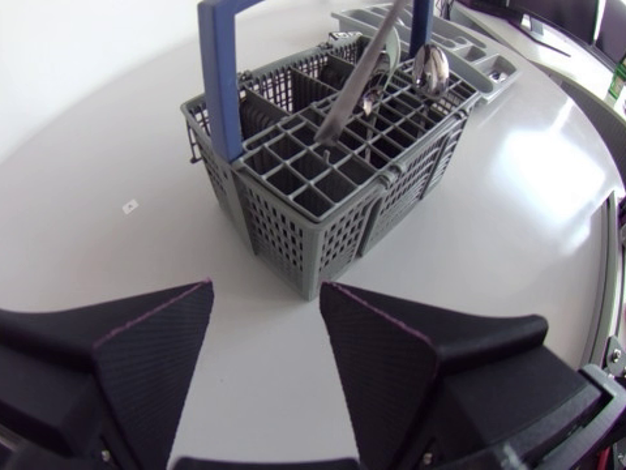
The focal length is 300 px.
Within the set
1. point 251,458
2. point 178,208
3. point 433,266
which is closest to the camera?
point 251,458

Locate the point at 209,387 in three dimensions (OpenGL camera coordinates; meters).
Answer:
(-0.076, -0.120, -0.199)

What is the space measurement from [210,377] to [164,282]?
9.7 centimetres

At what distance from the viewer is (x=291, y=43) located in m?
0.504

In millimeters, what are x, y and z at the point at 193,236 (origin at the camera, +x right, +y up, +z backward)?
(-114, -3, -268)

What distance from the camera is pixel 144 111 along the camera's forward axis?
379 mm

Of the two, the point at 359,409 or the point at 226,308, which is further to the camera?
the point at 226,308

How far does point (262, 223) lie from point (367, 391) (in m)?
0.142

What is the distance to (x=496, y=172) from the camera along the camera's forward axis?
0.331 meters

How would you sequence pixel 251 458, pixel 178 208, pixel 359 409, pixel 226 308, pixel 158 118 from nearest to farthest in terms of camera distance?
pixel 359 409, pixel 251 458, pixel 226 308, pixel 178 208, pixel 158 118

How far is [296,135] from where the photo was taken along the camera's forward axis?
0.176 metres

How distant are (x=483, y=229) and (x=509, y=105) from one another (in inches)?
13.11

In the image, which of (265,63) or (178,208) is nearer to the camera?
(178,208)

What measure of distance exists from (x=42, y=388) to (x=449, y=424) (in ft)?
0.203

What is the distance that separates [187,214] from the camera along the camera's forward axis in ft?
0.920

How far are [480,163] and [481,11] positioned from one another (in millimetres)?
1168

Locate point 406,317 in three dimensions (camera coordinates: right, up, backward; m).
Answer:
(0.020, -0.017, -0.058)

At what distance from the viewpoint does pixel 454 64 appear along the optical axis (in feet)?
1.441

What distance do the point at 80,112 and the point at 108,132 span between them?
0.473ft

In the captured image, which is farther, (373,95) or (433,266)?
(433,266)

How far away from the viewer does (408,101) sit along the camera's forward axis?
20.3cm

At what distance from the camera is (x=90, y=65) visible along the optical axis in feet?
1.299

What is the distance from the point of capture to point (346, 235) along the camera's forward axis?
19.1 cm
